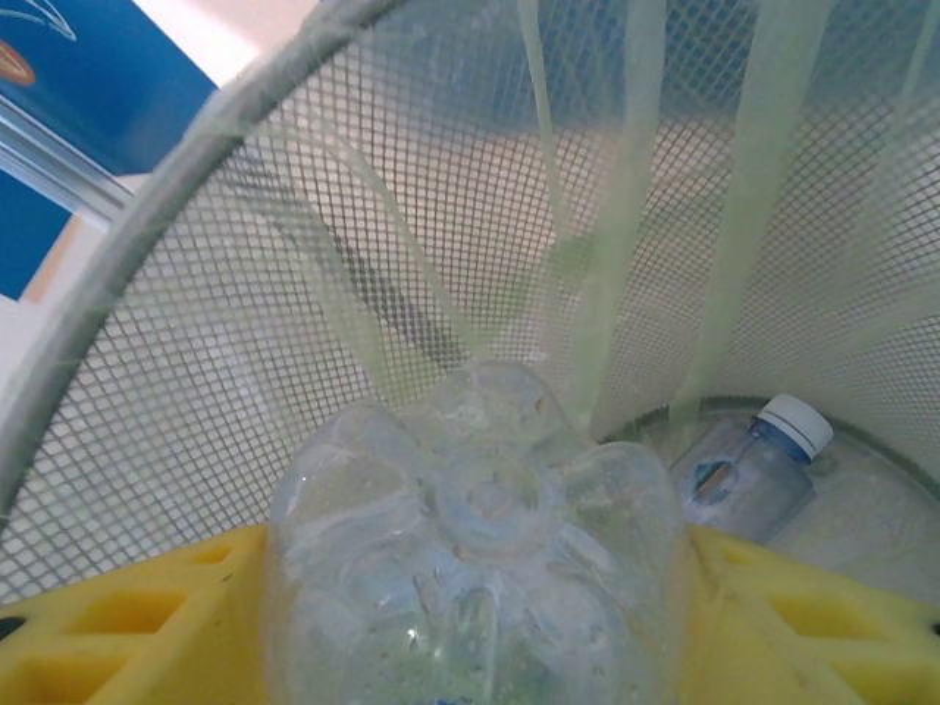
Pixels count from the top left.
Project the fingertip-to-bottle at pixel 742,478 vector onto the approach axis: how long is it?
Approximately 16.7 centimeters.

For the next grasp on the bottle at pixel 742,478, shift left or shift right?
Right.

